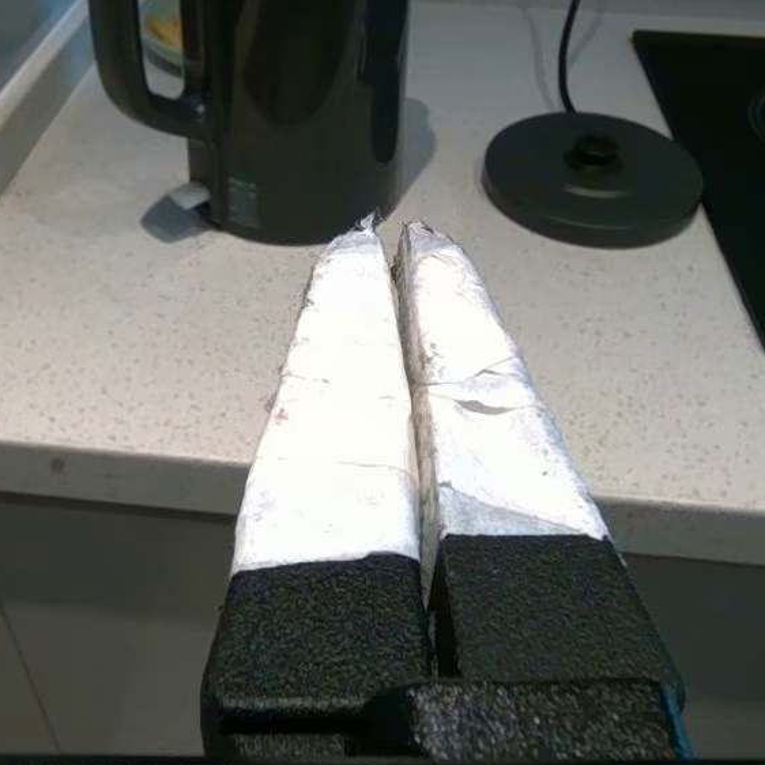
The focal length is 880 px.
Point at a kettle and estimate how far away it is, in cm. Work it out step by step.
Position in the image: (298, 19)
Edges: (89, 4), (407, 25)
Apparent size = sqrt((407 - 89)**2 + (25 - 4)**2) = 319 px
Actual size ~ 17.3 cm
Depth = focal length * actual size / apparent size = 880 * 17.3 / 319 = 47.7 cm
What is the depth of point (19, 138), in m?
0.609
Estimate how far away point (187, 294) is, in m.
0.503
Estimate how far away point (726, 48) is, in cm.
75.1
